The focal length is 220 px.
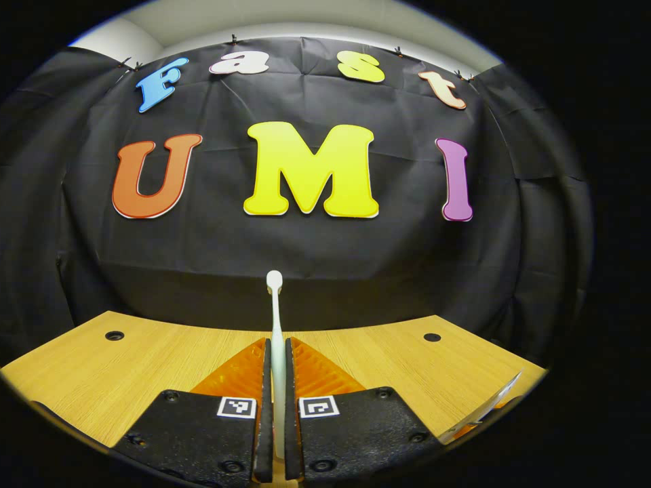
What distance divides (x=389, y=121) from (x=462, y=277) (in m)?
0.592

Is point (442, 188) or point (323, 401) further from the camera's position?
point (442, 188)

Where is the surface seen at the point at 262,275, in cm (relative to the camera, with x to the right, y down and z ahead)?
(-14.3, 8.3, 48.0)

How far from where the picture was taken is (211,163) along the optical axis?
46.6cm

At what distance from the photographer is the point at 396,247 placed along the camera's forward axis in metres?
0.562

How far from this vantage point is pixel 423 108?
0.639 m

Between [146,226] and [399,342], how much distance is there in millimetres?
719

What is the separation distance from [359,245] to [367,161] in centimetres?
26.0

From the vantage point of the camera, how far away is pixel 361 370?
0.346 m

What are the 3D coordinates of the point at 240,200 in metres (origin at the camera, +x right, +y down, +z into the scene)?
(-0.200, -0.122, 0.481)

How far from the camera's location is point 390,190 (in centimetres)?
55.7

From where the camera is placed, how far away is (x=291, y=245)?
50.0 cm

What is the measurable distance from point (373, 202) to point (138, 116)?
81.5cm

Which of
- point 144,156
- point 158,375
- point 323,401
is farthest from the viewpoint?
point 144,156

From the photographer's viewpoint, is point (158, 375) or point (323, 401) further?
point (158, 375)

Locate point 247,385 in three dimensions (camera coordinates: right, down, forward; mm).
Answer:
(-32, 76, 76)

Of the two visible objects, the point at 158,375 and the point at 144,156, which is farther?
the point at 144,156

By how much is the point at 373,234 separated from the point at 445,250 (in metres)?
0.254

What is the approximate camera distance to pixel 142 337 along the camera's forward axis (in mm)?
316

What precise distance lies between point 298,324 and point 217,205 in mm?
395

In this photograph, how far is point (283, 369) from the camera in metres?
0.108

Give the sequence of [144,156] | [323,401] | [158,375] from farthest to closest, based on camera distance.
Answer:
[144,156] > [158,375] > [323,401]

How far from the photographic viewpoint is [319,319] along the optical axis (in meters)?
0.524
